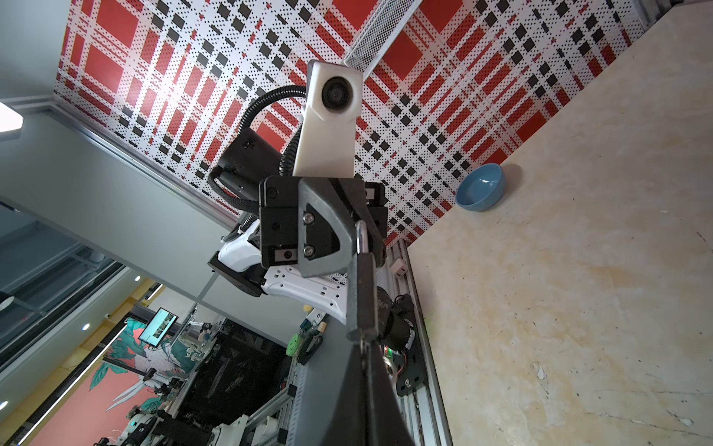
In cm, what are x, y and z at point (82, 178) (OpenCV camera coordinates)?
(-79.7, -10.6, 71.3)

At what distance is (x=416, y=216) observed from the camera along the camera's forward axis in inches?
30.21

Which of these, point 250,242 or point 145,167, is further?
point 145,167

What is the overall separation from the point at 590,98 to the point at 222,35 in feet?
2.608

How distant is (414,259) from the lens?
683 mm

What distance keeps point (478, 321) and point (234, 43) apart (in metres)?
0.738

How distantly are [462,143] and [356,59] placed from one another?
0.335 m

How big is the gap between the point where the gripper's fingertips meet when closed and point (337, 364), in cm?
67.4

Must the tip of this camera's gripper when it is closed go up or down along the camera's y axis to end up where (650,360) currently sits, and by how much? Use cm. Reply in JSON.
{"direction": "down", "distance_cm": 8.8}

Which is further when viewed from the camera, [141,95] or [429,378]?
[141,95]

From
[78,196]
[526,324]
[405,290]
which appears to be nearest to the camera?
[526,324]

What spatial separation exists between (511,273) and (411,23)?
522 millimetres

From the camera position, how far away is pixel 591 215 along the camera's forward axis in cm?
38.3

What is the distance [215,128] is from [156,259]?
52.2 cm

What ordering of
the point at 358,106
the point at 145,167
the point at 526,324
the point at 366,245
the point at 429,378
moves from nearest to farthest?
the point at 366,245
the point at 358,106
the point at 526,324
the point at 429,378
the point at 145,167

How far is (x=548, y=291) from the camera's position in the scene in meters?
0.372

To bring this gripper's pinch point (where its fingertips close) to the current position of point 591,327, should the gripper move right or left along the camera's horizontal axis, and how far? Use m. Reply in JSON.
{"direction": "right", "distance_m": 0.287}

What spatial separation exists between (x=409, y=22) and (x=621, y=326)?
0.608 meters

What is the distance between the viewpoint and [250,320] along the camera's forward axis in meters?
1.012

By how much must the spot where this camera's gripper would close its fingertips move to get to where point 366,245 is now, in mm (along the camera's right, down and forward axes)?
(4, -38, 23)

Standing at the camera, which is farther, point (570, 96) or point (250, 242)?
point (570, 96)

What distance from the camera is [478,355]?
40.2 cm

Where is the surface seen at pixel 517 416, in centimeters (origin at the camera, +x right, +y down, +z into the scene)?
(20.0, 23.8, 32.0)

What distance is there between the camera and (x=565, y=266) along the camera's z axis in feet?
1.223

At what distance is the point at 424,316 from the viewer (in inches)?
21.26

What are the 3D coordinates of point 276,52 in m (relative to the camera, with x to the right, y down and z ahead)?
(-0.194, -0.355, 0.571)

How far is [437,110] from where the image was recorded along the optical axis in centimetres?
62.9
